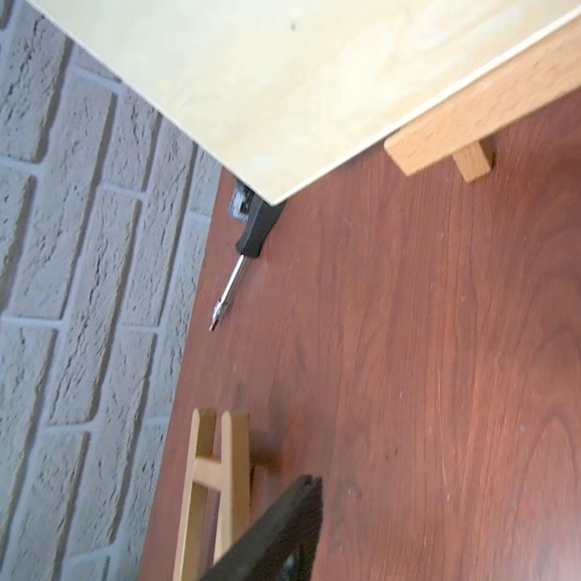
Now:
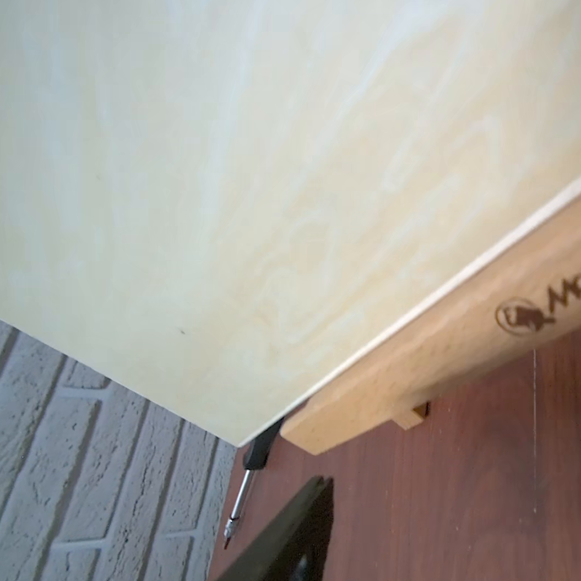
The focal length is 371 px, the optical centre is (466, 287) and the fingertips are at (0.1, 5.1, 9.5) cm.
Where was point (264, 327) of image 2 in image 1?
[400, 26]
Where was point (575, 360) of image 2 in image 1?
out of view
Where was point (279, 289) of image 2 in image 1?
out of view
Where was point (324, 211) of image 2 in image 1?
out of view
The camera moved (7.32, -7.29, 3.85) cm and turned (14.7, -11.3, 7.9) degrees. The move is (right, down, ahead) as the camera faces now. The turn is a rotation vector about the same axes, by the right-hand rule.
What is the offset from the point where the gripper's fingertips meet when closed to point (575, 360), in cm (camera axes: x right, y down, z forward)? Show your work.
In image 1: out of view, so can't triangulate
Depth by eye ≈ 12.6 cm
Right of the camera ≈ 3.7 cm
Down from the camera ≈ 2.3 cm
From the fingertips = (right, down, depth) − fingertips = (3.7, 2.3, 12.6) − (0.1, 5.1, 9.5) = (3.6, -2.8, 3.1) cm
Would closing now pinch that exact spot? no
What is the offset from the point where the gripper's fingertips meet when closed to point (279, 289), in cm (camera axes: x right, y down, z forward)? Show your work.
In image 1: out of view, so can't triangulate
Depth by eye ≈ 11.2 cm
Right of the camera = (x − centre x) × depth ÷ focal length = (279 − 466) × 11.2 ÷ 371 = -5.6 cm
Down from the camera = (y − centre y) × depth ÷ focal length = (289 − 287) × 11.2 ÷ 371 = 0.1 cm
From the fingertips = (right, down, depth) − fingertips = (-5.6, 0.1, 11.2) − (0.1, 5.1, 9.5) = (-5.7, -5.0, 1.7) cm
Would closing now pinch that exact spot? no
